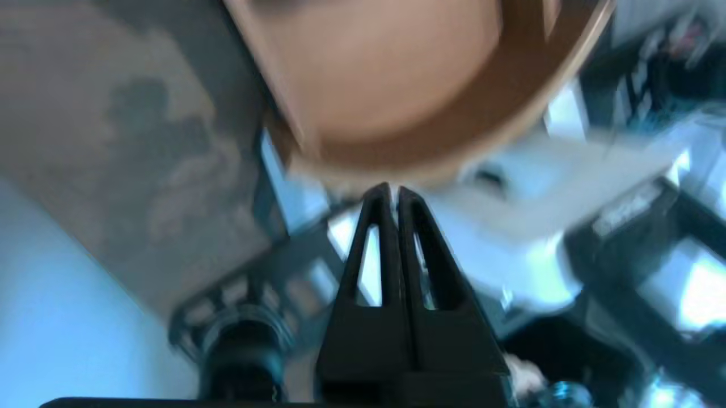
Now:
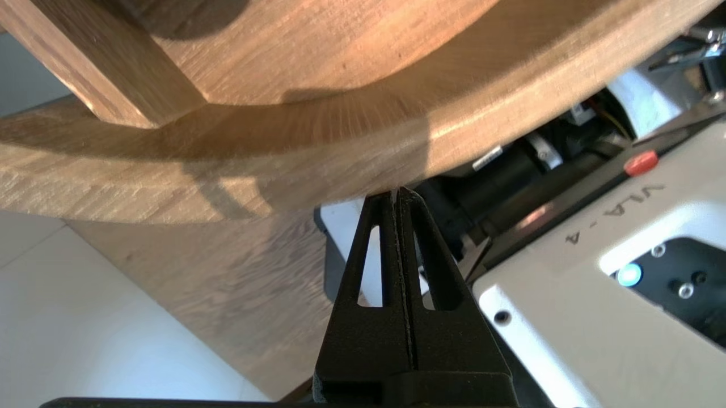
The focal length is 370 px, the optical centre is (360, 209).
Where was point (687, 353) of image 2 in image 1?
[480, 198]
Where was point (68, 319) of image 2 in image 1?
out of view
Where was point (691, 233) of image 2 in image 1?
[495, 171]
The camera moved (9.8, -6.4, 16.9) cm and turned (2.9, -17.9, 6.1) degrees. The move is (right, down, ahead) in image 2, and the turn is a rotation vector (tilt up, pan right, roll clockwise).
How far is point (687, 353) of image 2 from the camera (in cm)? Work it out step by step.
Same point in image 1: (480, 198)
Lens distortion: small
Without the rotation = (480, 198) rotated by (-2.9, 17.9, -6.1) degrees = (626, 195)
Shift in y = 195 - 353 = -158 px
Pixels from centre = 195 - 209 = -14 px
Depth = (focal length · move down - pixels from centre · move ahead) / shift = (370 · (-6.4) - (-14) · 16.9) / (-158) = (-2368 - (-236.6)) / (-158) = -2131.4 / (-158) = 13.5 cm
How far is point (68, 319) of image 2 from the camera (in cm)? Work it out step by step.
Same point in image 1: out of view, so can't triangulate
Depth by eye ≈ 65.3 cm
